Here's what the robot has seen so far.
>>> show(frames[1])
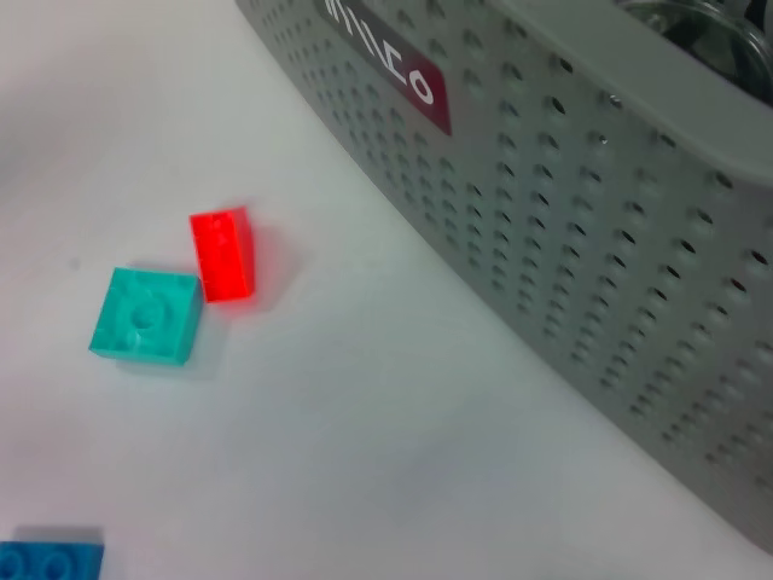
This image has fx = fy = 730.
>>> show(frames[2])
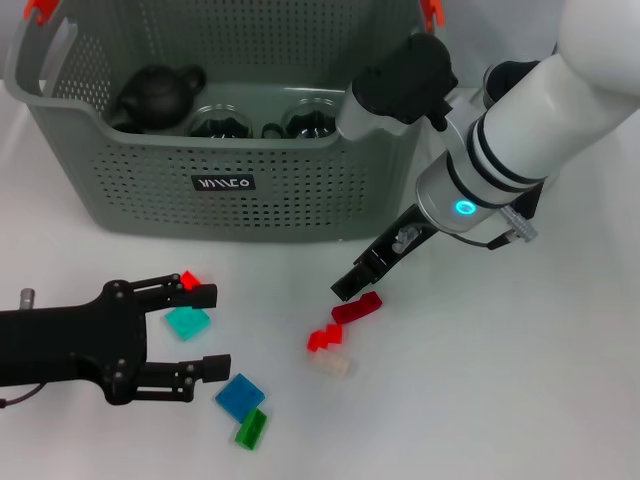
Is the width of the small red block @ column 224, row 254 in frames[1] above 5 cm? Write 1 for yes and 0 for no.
0
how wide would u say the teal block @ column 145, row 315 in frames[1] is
3.3 cm
